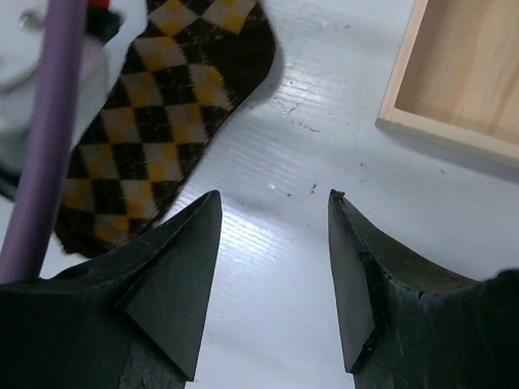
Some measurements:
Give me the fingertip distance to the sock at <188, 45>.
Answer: 0.157 m
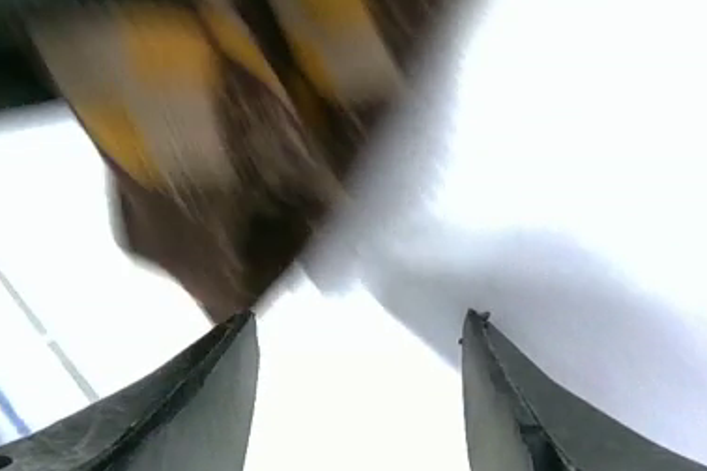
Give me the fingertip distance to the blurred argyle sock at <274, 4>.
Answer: 0.065 m
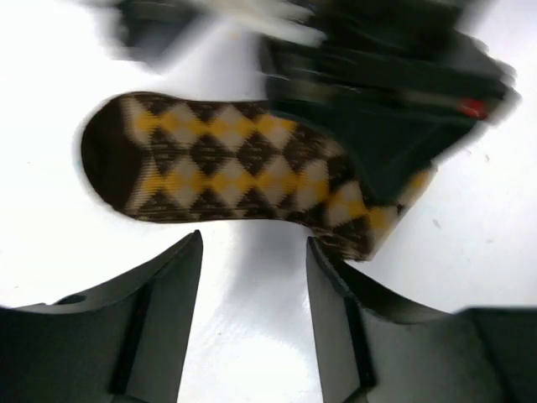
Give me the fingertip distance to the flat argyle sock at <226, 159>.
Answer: 0.097 m
